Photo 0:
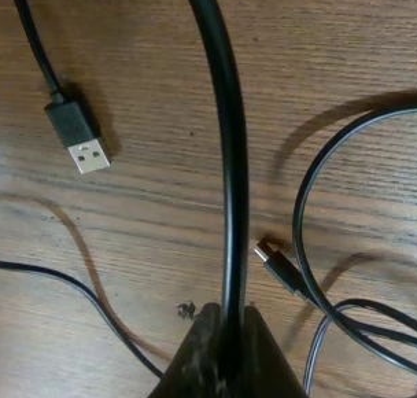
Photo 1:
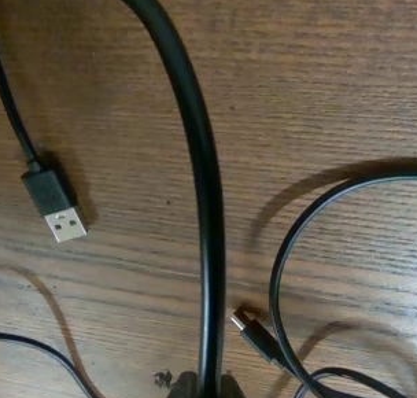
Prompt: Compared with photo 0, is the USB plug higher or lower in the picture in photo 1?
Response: lower

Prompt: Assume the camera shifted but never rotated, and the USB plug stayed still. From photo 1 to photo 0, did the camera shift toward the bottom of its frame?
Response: yes

